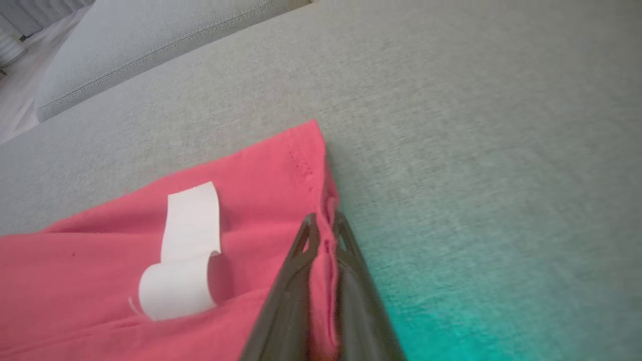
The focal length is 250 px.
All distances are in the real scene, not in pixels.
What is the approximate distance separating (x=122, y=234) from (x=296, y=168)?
0.09 metres

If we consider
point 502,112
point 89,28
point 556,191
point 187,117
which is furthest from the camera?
point 89,28

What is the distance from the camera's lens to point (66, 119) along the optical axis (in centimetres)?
24.2

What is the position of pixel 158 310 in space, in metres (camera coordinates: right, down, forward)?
(-0.063, 0.043, 0.093)

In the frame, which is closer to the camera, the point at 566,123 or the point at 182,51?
the point at 566,123

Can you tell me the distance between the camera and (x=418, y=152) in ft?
0.39

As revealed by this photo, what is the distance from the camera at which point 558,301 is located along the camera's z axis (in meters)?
0.08

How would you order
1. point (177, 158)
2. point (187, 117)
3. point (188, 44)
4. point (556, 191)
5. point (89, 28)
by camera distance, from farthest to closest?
point (89, 28), point (188, 44), point (187, 117), point (177, 158), point (556, 191)

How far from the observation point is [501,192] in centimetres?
10.3

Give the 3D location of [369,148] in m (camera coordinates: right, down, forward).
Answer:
(0.025, -0.026, 0.126)

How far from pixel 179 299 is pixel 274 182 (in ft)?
0.20

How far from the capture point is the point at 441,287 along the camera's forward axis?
9.1 centimetres

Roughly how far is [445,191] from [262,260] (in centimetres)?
8.4

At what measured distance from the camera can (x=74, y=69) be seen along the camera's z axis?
406 mm

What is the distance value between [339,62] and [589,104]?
13.9 centimetres

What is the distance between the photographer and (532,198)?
9.9cm

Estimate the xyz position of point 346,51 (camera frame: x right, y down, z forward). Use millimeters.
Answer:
(18, -106, 174)

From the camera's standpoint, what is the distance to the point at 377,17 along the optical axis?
0.635 ft

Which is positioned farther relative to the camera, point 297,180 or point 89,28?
point 89,28

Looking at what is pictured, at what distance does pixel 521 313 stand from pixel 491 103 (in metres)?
0.10

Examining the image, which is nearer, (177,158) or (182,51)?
(177,158)

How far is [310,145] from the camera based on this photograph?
12.1cm

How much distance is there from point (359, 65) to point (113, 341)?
0.19 meters
